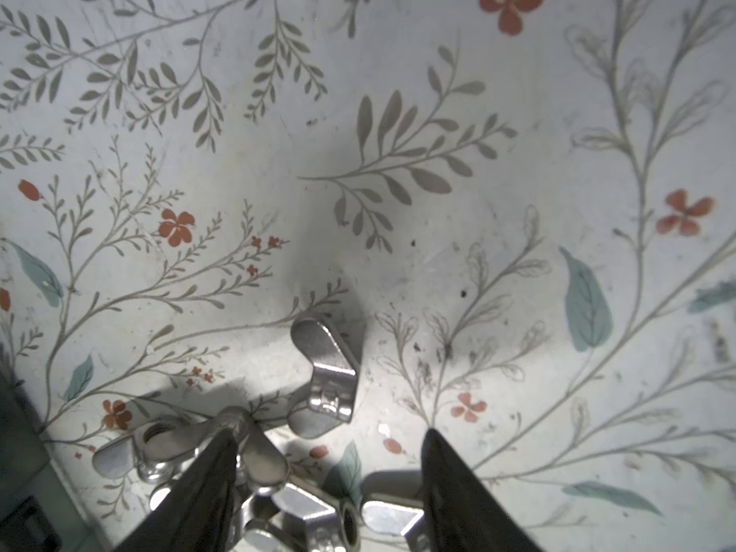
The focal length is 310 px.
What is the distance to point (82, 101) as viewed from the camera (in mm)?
99

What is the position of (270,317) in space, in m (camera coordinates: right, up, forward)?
(-0.038, -0.015, 0.117)

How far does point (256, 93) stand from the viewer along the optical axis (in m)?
0.098

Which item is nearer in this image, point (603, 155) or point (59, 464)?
point (603, 155)

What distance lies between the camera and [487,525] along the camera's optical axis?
66mm

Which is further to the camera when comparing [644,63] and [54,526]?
[54,526]

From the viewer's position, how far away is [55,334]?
4.77 inches

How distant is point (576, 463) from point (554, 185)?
96mm

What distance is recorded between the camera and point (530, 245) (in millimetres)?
109

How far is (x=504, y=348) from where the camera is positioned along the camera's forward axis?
0.117 metres

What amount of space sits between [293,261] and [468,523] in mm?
84

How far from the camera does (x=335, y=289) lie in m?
0.113

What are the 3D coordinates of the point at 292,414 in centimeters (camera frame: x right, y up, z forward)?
(-3.1, -5.1, 12.1)

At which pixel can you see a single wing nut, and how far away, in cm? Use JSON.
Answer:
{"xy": [328, 378], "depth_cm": 10.7}

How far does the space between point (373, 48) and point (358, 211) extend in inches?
1.85

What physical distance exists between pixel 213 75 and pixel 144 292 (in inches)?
3.22

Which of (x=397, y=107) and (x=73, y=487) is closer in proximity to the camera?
(x=397, y=107)

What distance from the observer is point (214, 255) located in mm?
111
